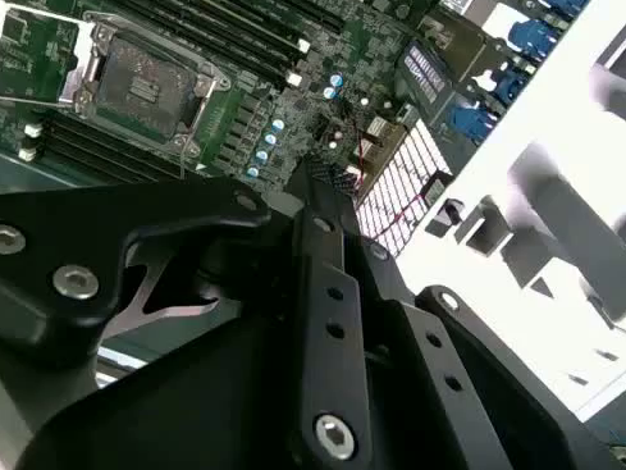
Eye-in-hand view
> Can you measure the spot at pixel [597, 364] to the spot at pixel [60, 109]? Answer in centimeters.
~53.8 cm
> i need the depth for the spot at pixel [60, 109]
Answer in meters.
~0.343 m
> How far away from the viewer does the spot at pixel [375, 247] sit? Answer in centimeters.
~13.0 cm
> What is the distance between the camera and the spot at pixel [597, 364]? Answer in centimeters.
~52.3 cm
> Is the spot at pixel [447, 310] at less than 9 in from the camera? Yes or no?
yes
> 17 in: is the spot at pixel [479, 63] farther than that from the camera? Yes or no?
no
